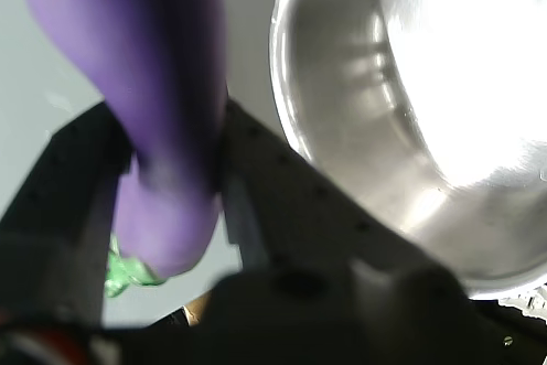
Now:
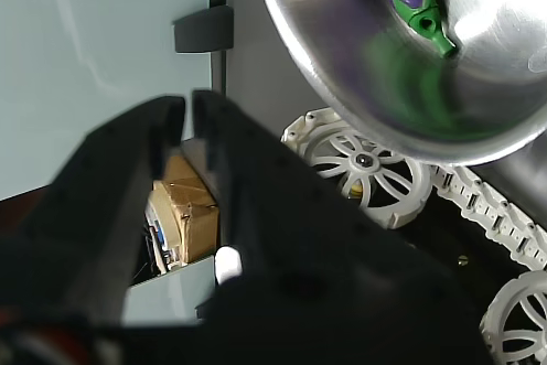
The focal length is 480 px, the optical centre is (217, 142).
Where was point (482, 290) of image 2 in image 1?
[528, 357]
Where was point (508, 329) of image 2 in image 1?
out of view
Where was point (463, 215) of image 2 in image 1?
[500, 303]
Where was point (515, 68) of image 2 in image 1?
[530, 181]
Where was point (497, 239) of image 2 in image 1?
[533, 314]
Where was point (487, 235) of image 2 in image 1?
[524, 313]
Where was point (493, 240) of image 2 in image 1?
[529, 316]
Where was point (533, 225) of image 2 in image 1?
out of view
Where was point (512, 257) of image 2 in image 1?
out of view
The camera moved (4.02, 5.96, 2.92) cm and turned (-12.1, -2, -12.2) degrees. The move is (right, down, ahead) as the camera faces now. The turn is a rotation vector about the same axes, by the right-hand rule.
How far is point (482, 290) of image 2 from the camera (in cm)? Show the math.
Same point in image 1: (528, 357)
Lens distortion: too large to triangulate
Depth by eye ≈ 26.6 cm
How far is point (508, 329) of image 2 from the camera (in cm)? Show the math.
Same point in image 1: out of view, so can't triangulate
Depth by eye ≈ 20.9 cm
